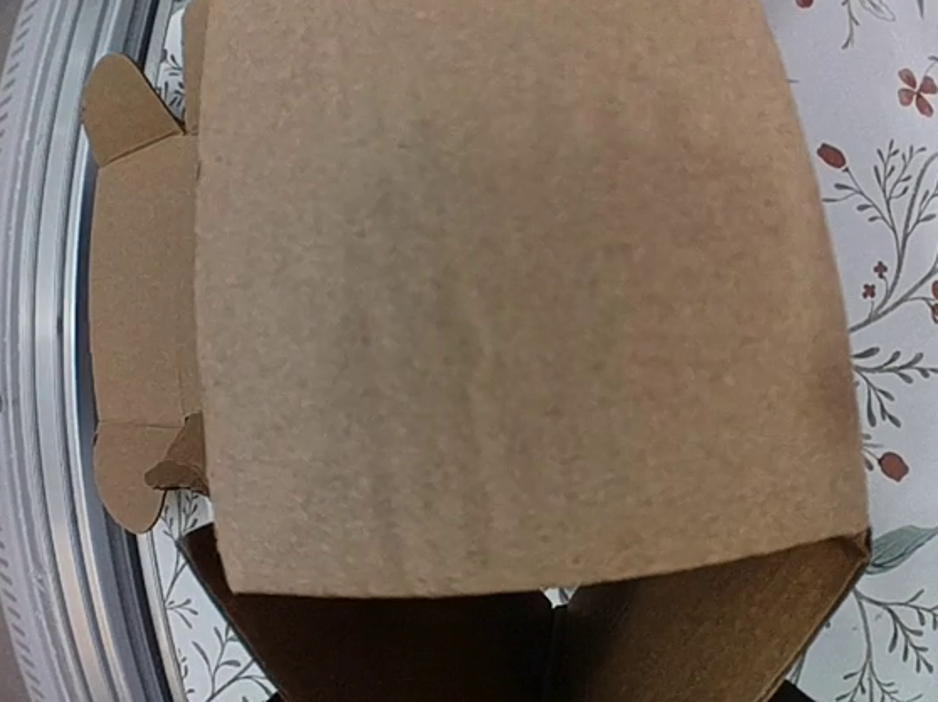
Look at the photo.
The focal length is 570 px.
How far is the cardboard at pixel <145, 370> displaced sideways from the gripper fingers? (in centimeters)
left 13.7cm
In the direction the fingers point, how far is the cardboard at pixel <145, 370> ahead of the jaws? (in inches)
3.4in
